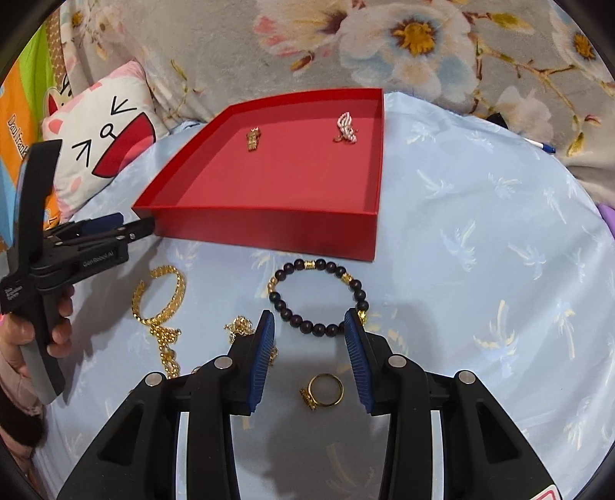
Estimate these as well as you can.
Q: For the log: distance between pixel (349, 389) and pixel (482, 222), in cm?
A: 18.1 centimeters
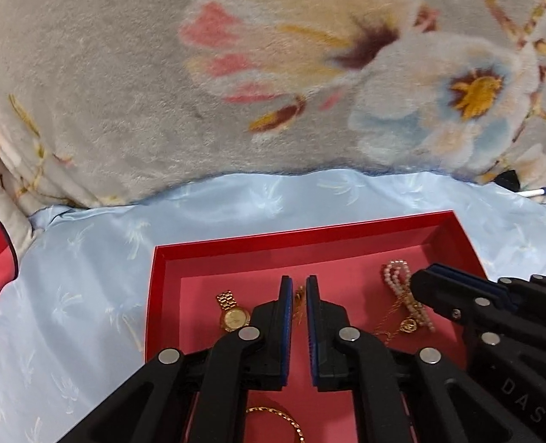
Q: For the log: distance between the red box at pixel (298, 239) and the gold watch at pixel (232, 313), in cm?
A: 7.5 centimeters
